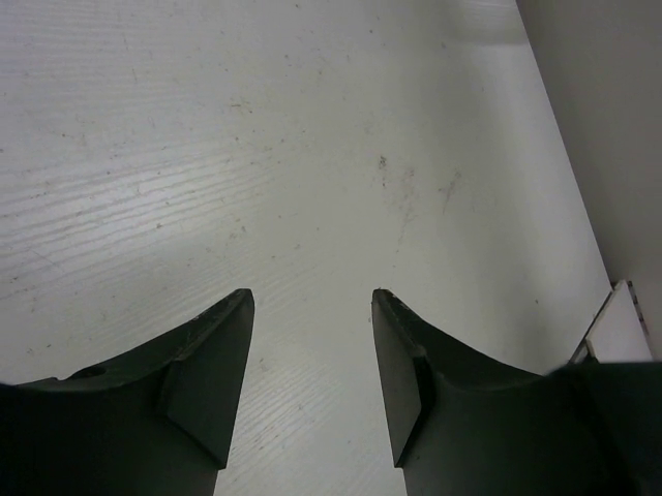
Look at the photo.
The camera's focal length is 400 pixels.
- How far does point <223, 388> lie from the point of view of this shot?
[A] 43.6 centimetres [B] 11.4 centimetres [C] 22.3 centimetres [D] 5.8 centimetres
- [B]
- What distance separates point <402, 102> from the camera?
[A] 32.6 centimetres [B] 16.5 centimetres [C] 128.1 centimetres [D] 64.6 centimetres
- [A]
- What's the depth to point <125, 166>?
[A] 12.2 centimetres [B] 27.5 centimetres [C] 18.3 centimetres [D] 8.1 centimetres
- [C]
- Which object, point <401, 18> or point <292, 478>, has more distance to the camera?
[A] point <401, 18> [B] point <292, 478>
- [A]
- Distance of point <599, 75> from the lens?
[A] 53.5 centimetres [B] 30.8 centimetres
- [A]
- What's the depth of point <430, 411> in this frame?
[A] 7.1 centimetres [B] 5.0 centimetres
- [A]
- Estimate the true distance between point <402, 102> and point <223, 388>.
[A] 28.2 centimetres [B] 203.9 centimetres [C] 105.4 centimetres [D] 54.5 centimetres
- [A]
